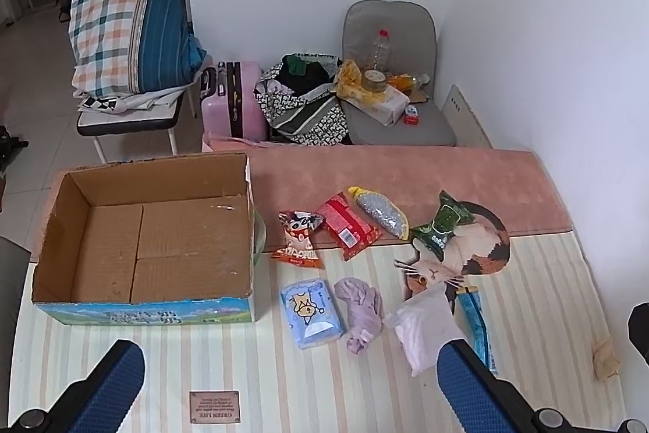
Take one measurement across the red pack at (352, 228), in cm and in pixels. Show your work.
Actual span ~ 10.6 cm
Endpoints: (331, 197), (365, 248)
Span in the image = sqrt((365 - 331)**2 + (248 - 197)**2) = 61 px
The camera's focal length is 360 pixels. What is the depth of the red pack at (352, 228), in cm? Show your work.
Depth = focal length * actual span / span in the image = 360 * 10.6 / 61 = 62.6 cm
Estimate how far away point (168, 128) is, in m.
1.239
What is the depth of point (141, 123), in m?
1.195
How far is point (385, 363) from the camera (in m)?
0.510
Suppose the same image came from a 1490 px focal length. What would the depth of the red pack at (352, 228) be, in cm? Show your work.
Depth = focal length * actual span / span in the image = 1490 * 10.6 / 61 = 258.9 cm
